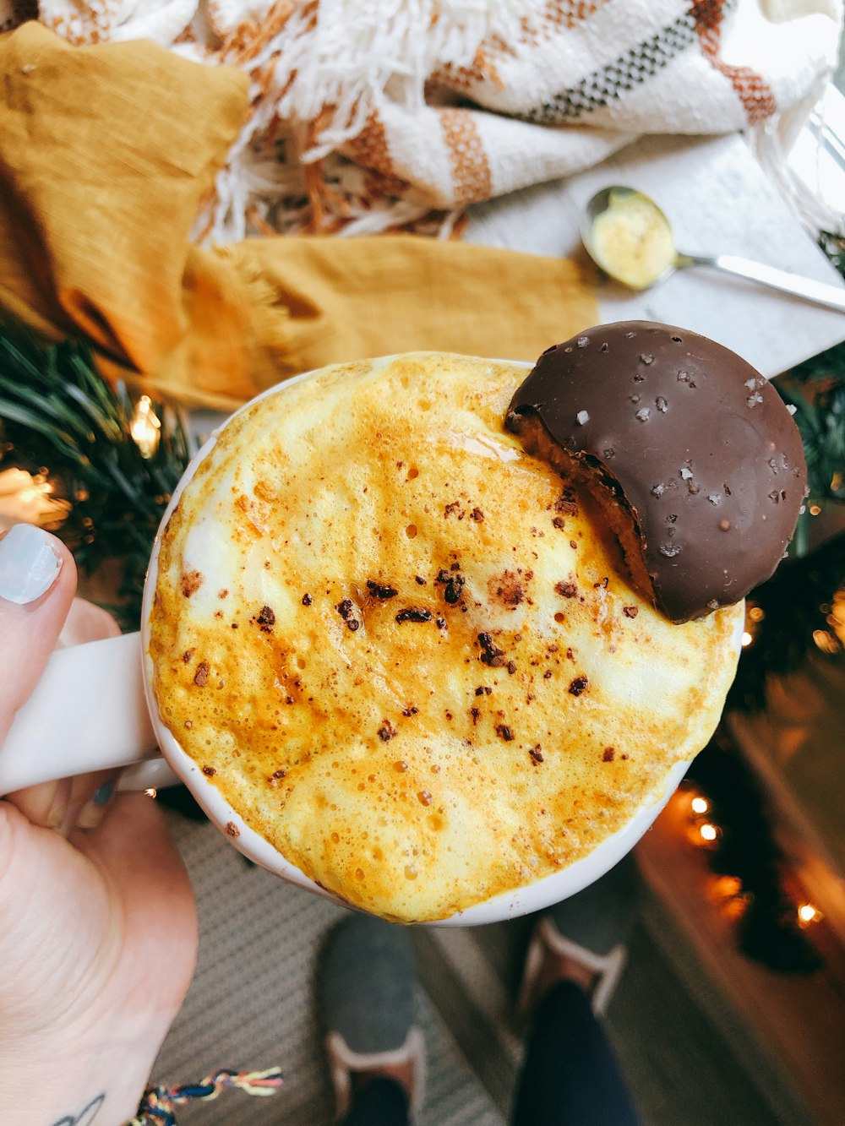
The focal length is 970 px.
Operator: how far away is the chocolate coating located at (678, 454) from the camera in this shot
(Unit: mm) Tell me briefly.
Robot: Along the camera's viewing axis, the chocolate coating located at (678, 454) is 153 mm out.
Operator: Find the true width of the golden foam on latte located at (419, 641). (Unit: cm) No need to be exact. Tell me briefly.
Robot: The golden foam on latte located at (419, 641) is roughly 9 cm across.
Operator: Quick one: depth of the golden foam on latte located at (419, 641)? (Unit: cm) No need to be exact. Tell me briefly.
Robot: The golden foam on latte located at (419, 641) appears at a camera distance of 16 cm.
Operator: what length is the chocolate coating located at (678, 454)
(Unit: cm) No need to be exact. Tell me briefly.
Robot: The object referred to as the chocolate coating located at (678, 454) is roughly 5 cm long.
